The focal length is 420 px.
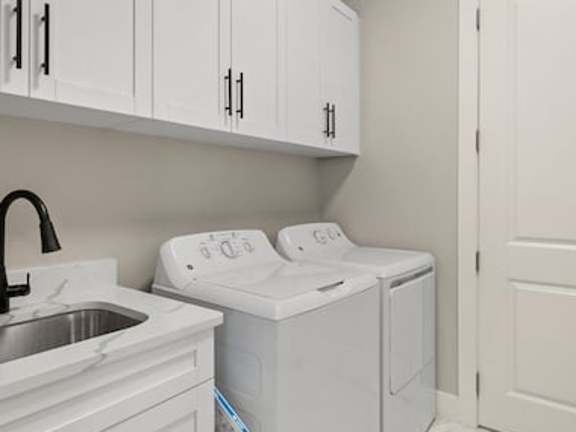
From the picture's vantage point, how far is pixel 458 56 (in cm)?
229

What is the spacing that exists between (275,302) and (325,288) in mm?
262

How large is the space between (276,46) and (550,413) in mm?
2199

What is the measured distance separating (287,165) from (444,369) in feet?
4.82

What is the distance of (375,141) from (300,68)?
2.41 feet

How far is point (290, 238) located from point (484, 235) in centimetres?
102

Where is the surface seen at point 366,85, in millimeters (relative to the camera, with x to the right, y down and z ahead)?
(483, -812, 2620)

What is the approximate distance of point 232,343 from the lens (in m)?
1.38

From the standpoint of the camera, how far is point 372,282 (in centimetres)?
172

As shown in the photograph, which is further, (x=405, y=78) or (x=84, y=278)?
(x=405, y=78)

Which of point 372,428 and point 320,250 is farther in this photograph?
point 320,250

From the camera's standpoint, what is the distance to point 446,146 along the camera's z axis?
2.34 meters

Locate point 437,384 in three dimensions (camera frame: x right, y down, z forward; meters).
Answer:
(0.84, 0.95, 2.39)

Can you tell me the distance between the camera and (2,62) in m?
1.04

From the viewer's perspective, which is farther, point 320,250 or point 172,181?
point 320,250

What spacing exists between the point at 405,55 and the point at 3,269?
7.38 ft

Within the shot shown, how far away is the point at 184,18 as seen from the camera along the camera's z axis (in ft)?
4.88

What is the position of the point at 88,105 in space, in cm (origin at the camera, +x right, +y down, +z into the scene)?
(-59, -33, 122)

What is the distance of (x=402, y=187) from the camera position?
2492 mm

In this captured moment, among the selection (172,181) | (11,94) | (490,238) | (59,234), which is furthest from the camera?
(490,238)

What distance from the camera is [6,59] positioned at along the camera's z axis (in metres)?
1.05

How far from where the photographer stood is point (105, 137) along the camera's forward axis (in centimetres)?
163

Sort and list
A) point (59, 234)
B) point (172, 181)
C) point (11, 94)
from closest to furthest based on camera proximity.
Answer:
point (11, 94)
point (59, 234)
point (172, 181)
